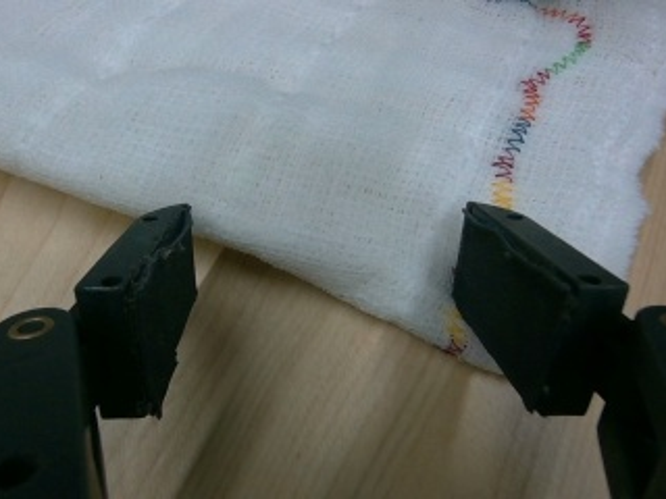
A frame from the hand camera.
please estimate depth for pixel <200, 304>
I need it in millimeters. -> About 105 millimeters
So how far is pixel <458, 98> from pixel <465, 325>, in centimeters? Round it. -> About 6 centimeters
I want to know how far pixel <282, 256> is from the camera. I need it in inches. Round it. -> About 4 inches
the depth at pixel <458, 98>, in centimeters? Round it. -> About 12 centimeters
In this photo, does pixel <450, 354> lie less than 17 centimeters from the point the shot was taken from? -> Yes
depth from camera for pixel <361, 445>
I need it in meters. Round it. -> About 0.10 meters
